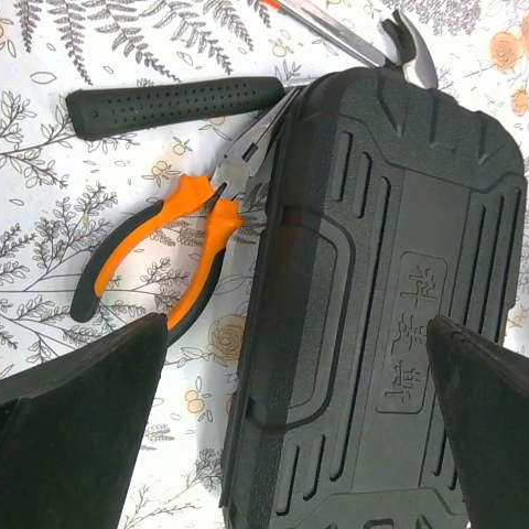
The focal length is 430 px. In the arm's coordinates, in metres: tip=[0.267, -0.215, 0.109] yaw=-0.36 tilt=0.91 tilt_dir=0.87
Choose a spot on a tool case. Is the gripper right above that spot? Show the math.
Tool case: pixel (397, 203)
Spot straight below the gripper: (225, 297)
Error right in the picture ≈ 0.065 m
Error up in the picture ≈ 0.049 m
Picture right, in the arm's axes = (cos(yaw), sin(yaw)) = (cos(-0.36), sin(-0.36)) = (0.936, -0.352)
Picture up, in the arm's axes = (-sin(yaw), cos(yaw)) = (0.352, 0.936)
Move = error right * picture right + error up * picture up = 0.065 * (0.936, -0.352) + 0.049 * (0.352, 0.936) = (0.078, 0.023) m
Goal = tip + move = (0.267, -0.215) + (0.078, 0.023) = (0.345, -0.192) m
Length of the move = sqrt(0.078^2 + 0.023^2) = 0.081 m
Lined up (within 0.02 m)? 0.081 >= 0.02, so no
